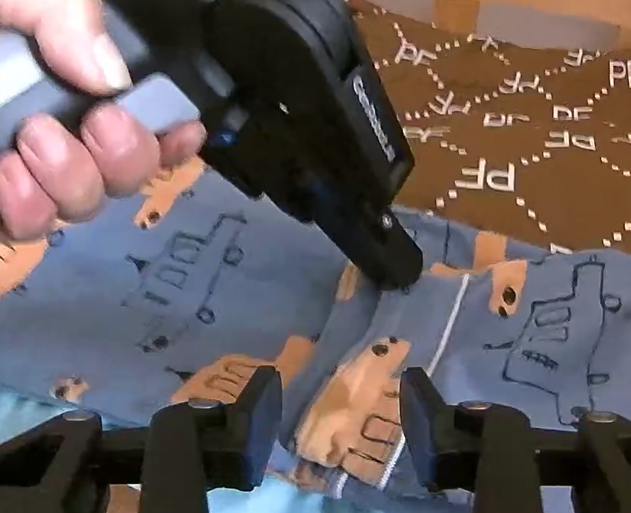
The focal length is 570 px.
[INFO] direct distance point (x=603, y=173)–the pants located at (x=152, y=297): 10.2 inches.
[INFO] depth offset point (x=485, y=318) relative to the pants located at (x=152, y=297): -1.5 inches.
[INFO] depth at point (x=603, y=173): 12.0 inches.
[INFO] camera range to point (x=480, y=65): 18.9 inches.
